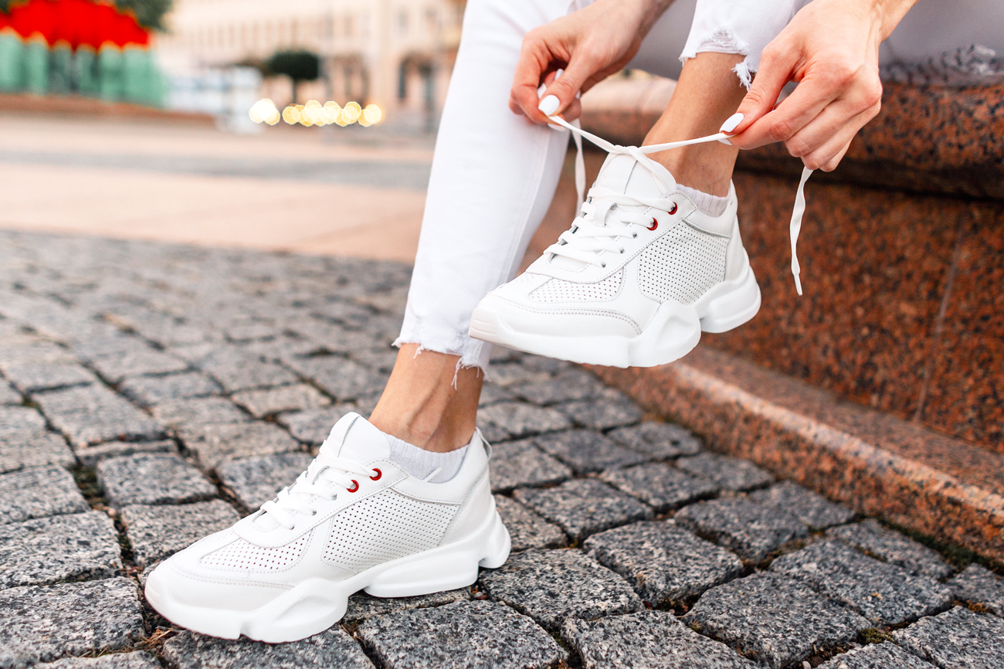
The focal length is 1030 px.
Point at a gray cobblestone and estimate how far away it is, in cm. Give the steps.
Position in the image: (266, 653)
Opposite edges: (164, 651), (368, 659)
Size in pixels = sqrt((368 - 164)^2 + (659 - 651)^2) = 204 px
True size ≈ 12.9 cm
Distance = focal length * true size / size in pixels = 1030 * 12.9 / 204 = 65.1 cm
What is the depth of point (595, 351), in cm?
67.3
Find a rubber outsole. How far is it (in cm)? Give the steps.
Position in the image: (332, 595)
Opposite edges: (170, 619), (510, 548)
Size in pixels = sqrt((510 - 170)^2 + (619 - 548)^2) = 347 px
True size ≈ 23.1 cm
Distance = focal length * true size / size in pixels = 1030 * 23.1 / 347 = 68.6 cm
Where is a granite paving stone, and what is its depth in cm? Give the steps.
Position in the image: (864, 582)
Opposite edges: (780, 557), (944, 607)
Size in pixels = sqrt((944 - 780)^2 + (607 - 557)^2) = 171 px
True size ≈ 12.9 cm
Distance = focal length * true size / size in pixels = 1030 * 12.9 / 171 = 77.7 cm
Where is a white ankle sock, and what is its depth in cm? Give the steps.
Position in the image: (427, 460)
Opposite edges: (391, 452), (459, 468)
Size in pixels = sqrt((459 - 391)^2 + (468 - 452)^2) = 70 px
True size ≈ 4.9 cm
Distance = focal length * true size / size in pixels = 1030 * 4.9 / 70 = 72.1 cm
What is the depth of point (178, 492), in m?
0.86
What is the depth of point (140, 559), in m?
0.75
